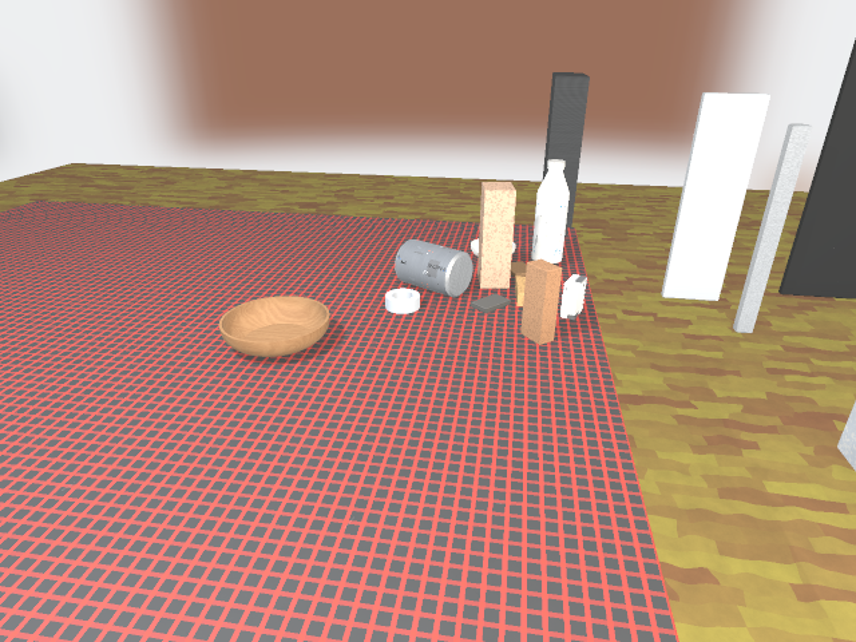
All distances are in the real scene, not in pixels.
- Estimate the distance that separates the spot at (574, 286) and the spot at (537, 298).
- 3.8 inches
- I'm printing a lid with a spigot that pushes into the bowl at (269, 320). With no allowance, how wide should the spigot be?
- 5.3 inches
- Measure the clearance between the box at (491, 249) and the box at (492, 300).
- 1.5 inches
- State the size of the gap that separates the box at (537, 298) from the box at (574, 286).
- 2.4 inches
